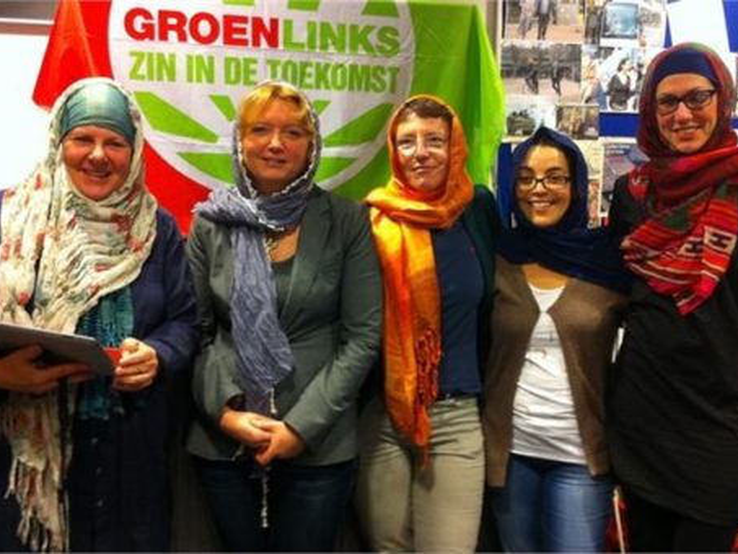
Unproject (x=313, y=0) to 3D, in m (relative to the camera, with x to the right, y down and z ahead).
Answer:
(-0.14, -0.71, 1.90)

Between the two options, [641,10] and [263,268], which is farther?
[641,10]

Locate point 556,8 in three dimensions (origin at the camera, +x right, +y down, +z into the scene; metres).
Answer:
(0.52, -0.75, 2.06)

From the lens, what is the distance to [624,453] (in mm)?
1505

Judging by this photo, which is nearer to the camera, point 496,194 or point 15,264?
point 15,264

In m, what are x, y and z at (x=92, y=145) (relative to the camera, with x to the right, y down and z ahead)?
(-0.51, -0.24, 1.37)

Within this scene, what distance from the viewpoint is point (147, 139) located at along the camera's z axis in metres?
1.85

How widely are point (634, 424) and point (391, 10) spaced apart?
1.19 metres

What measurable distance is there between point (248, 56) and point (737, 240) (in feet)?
3.99

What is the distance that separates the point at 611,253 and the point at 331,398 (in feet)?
2.24

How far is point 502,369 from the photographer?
1.61m

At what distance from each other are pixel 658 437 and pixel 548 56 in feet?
3.69

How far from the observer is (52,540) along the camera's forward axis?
4.55 ft

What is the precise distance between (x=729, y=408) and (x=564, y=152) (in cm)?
62

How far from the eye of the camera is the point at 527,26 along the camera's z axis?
2.05m

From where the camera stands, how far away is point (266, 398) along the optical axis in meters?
1.50

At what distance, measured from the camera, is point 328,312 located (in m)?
1.52

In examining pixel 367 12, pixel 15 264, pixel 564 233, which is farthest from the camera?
pixel 367 12

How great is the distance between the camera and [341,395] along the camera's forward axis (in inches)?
58.2

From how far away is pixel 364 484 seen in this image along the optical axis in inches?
65.7

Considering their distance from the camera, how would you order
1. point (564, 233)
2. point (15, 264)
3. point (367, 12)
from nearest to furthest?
point (15, 264) → point (564, 233) → point (367, 12)

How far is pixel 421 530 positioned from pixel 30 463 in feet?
2.66
